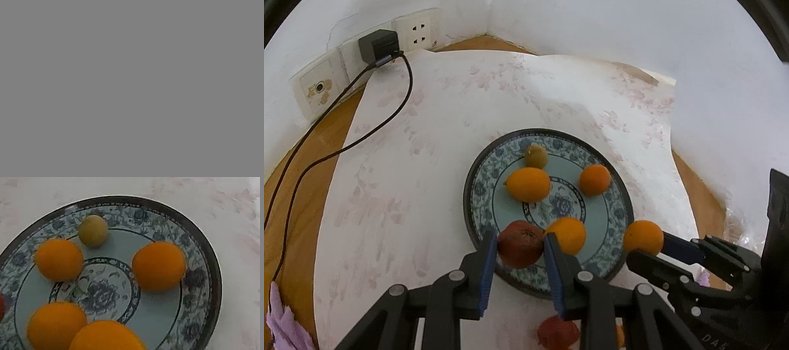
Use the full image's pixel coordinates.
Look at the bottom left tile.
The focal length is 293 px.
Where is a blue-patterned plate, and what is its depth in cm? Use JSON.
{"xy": [205, 312], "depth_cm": 17.1}
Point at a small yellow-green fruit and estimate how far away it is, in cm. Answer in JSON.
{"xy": [92, 230], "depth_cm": 21.8}
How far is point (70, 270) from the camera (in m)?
0.20
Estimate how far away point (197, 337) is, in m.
0.16
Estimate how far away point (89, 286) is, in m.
0.21
